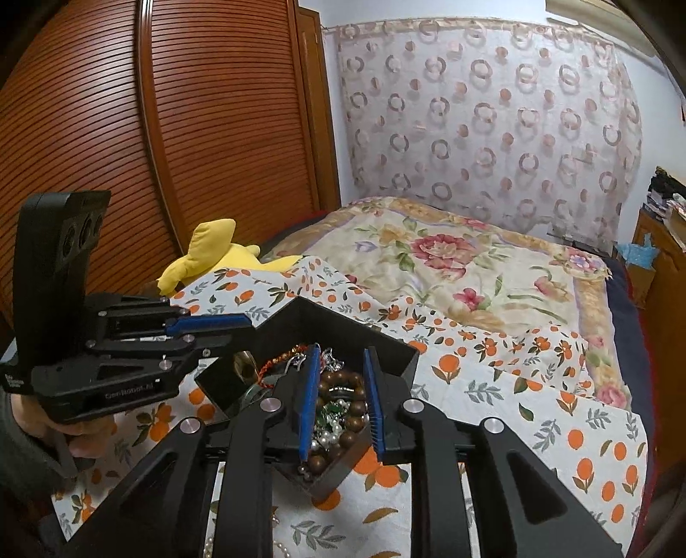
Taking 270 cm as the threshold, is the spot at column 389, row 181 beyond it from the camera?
No
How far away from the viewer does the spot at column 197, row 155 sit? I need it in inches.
27.5 in
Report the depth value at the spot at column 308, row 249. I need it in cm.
94.4 cm
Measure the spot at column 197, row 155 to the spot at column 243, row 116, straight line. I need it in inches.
9.7 in
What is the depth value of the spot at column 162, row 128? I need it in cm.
55.8 cm
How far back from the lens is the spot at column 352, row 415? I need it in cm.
18.1 cm
